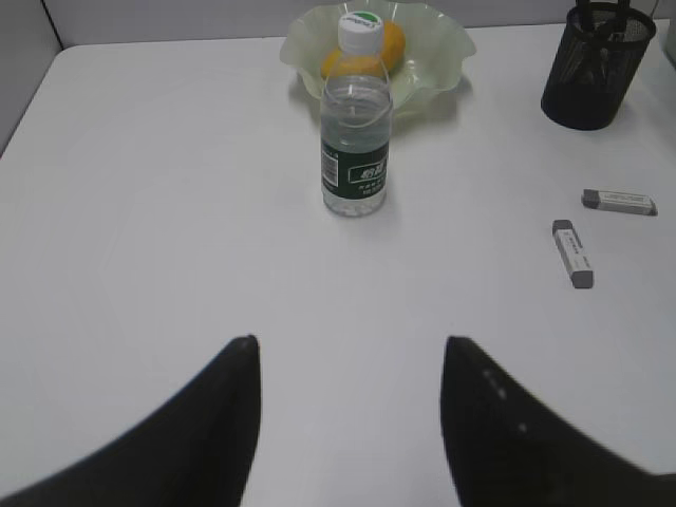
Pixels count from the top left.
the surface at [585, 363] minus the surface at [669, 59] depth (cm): -26.9
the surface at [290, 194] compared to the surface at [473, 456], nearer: surface at [473, 456]
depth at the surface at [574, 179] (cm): 50.7
